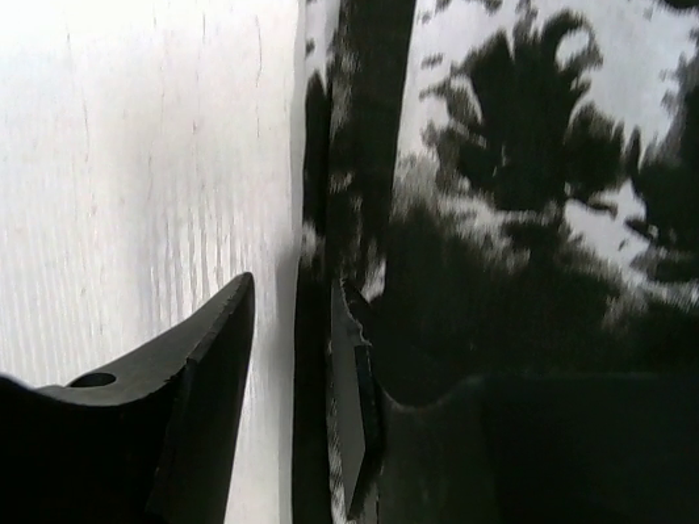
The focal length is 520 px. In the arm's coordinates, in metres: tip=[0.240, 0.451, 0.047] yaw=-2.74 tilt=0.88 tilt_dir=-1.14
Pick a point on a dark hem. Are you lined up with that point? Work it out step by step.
Dark hem: pixel (313, 172)
Going straight down, the gripper lands at: (295, 283)
Error right in the picture ≈ 0.006 m
Error up in the picture ≈ 0.035 m
Picture right, in the arm's axes = (cos(yaw), sin(yaw)) = (cos(-2.74), sin(-2.74)) = (-0.920, -0.391)
Picture up, in the arm's axes = (-sin(yaw), cos(yaw)) = (0.391, -0.920)
Move = error right × picture right + error up × picture up = 0.006 × (-0.920, -0.391) + 0.035 × (0.391, -0.920) = (0.008, -0.035) m
Target = tip + move = (0.240, 0.451) + (0.008, -0.035) = (0.248, 0.416) m
Distance to move = √(0.008² + (-0.035)²) = 0.036 m
Lined up (within 0.02 m)? 0.036 ≥ 0.02, so no
